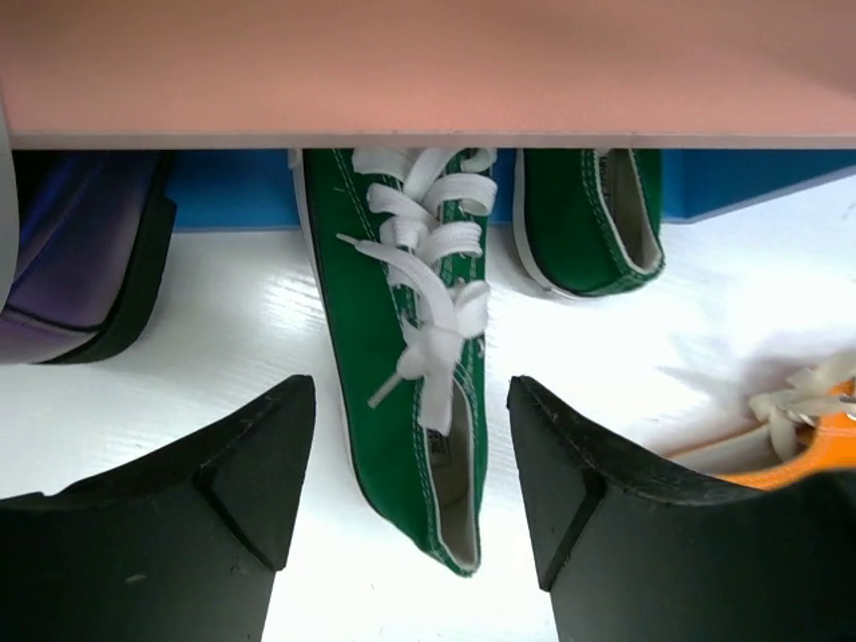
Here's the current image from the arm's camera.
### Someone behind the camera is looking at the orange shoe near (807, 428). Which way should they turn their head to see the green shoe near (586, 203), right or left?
Left.

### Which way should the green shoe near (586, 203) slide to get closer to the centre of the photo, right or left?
Left.

